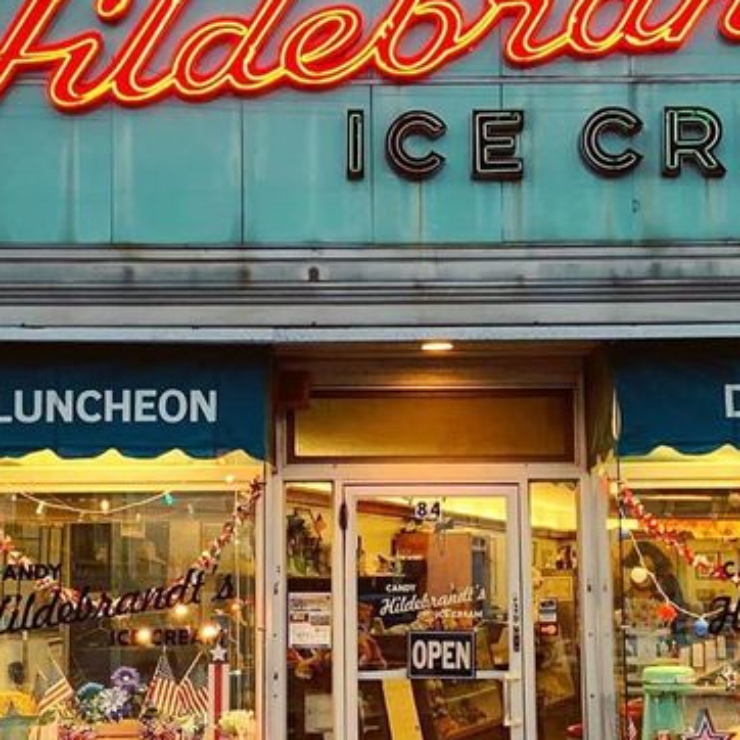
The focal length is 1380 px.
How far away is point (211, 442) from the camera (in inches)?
299

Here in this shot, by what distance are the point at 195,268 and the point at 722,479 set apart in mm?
3167

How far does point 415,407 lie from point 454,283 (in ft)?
4.06

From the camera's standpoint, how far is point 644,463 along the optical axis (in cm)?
766

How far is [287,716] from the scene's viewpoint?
818 cm

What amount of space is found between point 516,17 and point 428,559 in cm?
319

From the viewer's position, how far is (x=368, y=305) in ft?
24.7

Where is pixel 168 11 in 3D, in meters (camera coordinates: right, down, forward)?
(-1.10, -1.97, 7.75)

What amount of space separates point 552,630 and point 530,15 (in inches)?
141

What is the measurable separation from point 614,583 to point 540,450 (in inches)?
41.5

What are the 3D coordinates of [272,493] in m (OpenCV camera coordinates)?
(-0.58, 0.74, 8.32)

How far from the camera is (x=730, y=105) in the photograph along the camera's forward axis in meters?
7.61

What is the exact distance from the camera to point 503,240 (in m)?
7.54

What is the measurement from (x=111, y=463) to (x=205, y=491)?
543 millimetres

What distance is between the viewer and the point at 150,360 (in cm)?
770

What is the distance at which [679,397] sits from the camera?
758 cm

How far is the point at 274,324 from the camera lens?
755cm

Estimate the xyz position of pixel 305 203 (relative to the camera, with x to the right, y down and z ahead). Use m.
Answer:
(-0.35, -0.91, 7.61)
